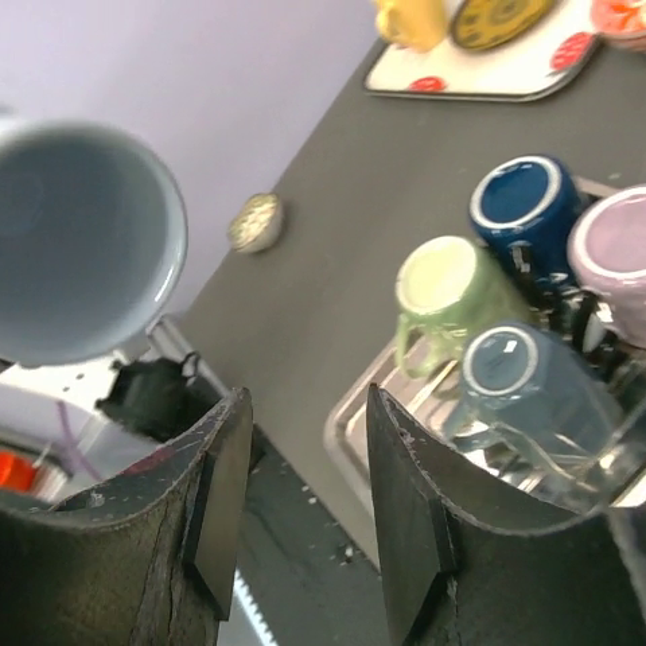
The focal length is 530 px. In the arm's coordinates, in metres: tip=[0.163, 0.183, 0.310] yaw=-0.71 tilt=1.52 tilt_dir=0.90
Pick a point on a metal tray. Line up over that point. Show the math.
Metal tray: at (643, 470)
Spot straight below the gripper: (602, 572)
Gap right in the picture ≈ 0.045 m
Gap up in the picture ≈ 0.058 m
Picture right, in the arm's axes = (cos(yaw), sin(yaw)) = (cos(-0.71), sin(-0.71)) = (0.758, -0.652)
Picture up, in the arm's axes = (-sin(yaw), cos(yaw)) = (0.652, 0.758)
Move = gap right · picture right + gap up · picture up = 0.045 · (0.758, -0.652) + 0.058 · (0.652, 0.758) = (0.072, 0.015) m
Target = tip + move = (0.163, 0.183) + (0.072, 0.015) = (0.235, 0.198) m
Length of the move = √(0.072² + 0.015²) = 0.074 m
Already lined up (within 0.02 m)? 0.074 ≥ 0.02, so no
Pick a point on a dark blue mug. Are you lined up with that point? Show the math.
Dark blue mug: at (528, 202)
Spot straight below the gripper: (602, 572)
Gap right in the picture ≈ 0.043 m (measured parallel to the ground, though from here the point appears left of the landing spot)
Gap up in the picture ≈ 0.245 m
Picture right, in the arm's axes = (cos(yaw), sin(yaw)) = (cos(-0.71), sin(-0.71)) = (0.758, -0.652)
Picture up, in the arm's axes = (-sin(yaw), cos(yaw)) = (0.652, 0.758)
Move = gap right · picture right + gap up · picture up = 0.043 · (0.758, -0.652) + 0.245 · (0.652, 0.758) = (0.192, 0.158) m
Target = tip + move = (0.163, 0.183) + (0.192, 0.158) = (0.355, 0.341) m
Length of the move = √(0.192² + 0.158²) = 0.249 m
Lined up (within 0.02 m)? 0.249 ≥ 0.02, so no
